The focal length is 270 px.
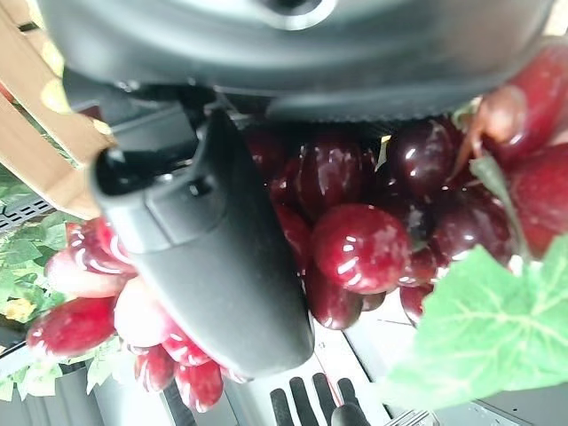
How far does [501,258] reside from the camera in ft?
0.249

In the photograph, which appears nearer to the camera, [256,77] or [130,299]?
[256,77]

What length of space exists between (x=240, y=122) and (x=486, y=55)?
0.201ft

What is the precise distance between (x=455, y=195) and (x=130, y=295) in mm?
110

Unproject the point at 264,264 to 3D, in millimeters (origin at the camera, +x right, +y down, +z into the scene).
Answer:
(-4, 11, 69)

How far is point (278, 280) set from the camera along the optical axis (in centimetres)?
7.3

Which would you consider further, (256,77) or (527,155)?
(527,155)

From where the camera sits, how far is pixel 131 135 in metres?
0.056

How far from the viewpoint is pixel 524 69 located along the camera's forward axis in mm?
69

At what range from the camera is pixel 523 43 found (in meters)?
0.047

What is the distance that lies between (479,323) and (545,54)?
74mm

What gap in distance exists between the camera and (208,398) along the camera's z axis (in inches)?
4.34

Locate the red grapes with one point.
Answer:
(354, 240)

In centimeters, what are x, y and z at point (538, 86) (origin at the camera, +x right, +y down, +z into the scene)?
(6.8, -3.5, 6.9)

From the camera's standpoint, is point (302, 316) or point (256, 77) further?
point (302, 316)

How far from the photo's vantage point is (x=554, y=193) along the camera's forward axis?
0.067 meters

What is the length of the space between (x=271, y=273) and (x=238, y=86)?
0.148ft

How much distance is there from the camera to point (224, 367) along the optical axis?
0.313ft
